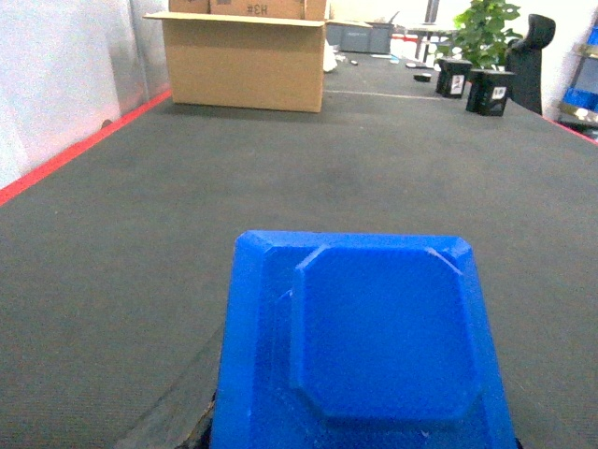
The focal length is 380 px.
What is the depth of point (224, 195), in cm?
64.7
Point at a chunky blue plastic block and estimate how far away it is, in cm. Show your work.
Position in the image: (374, 347)
Opposite edges: (223, 339), (491, 339)
Span in pixels = 491 - 223 = 268 px
Actual span ~ 4.6 cm
Depth = focal length * actual span / span in pixels = 380 * 4.6 / 268 = 6.5 cm
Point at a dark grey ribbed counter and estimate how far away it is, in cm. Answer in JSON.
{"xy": [281, 159], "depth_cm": 80.6}
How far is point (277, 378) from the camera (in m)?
0.061
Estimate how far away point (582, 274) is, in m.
0.495
